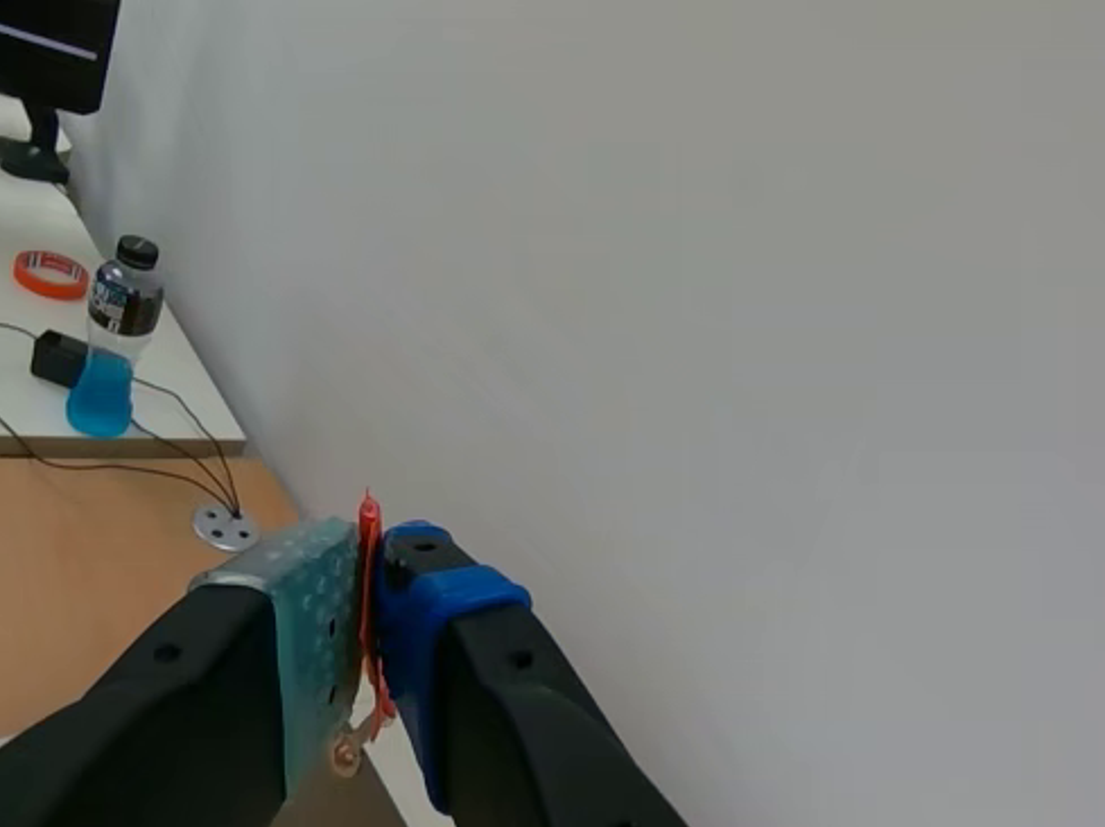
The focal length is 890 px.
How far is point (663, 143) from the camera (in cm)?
63.6
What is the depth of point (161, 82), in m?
1.225
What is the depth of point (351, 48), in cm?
89.8
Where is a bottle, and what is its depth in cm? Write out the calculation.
Pixel: (123, 303)
Edge pixels: (88, 329), (145, 343)
Span in the image = √((145 − 88)² + (343 − 329)²) = 59 px
Actual span ≈ 6.0 cm
Depth = focal length × actual span ÷ span in the image = 890 × 6.0 ÷ 59 = 90.5 cm
